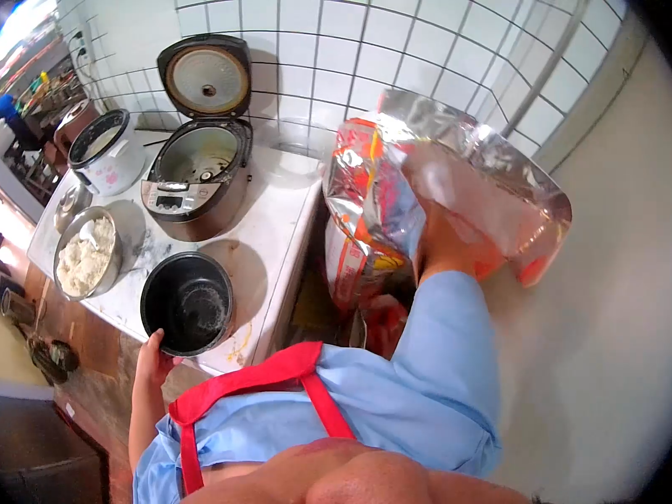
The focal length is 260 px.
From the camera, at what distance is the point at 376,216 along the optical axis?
0.303 m

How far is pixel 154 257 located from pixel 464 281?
0.662 meters

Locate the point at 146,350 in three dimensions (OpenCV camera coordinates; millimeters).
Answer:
(-338, 176, 345)

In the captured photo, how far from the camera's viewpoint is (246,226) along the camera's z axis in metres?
0.609

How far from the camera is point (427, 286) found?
0.294 metres

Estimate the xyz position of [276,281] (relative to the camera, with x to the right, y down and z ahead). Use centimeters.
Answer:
(-13.6, 6.7, 58.1)

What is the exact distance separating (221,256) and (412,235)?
0.461m

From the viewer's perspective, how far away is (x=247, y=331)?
52.0 cm

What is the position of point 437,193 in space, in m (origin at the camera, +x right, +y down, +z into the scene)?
(0.237, -0.135, 0.556)

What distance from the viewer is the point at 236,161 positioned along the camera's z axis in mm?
517

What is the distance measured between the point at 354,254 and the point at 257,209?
289mm

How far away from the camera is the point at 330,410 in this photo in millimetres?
194

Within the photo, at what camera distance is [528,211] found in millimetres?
322

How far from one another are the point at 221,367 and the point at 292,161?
0.577 meters

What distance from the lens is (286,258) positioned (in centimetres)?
60.8

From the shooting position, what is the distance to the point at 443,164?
533mm
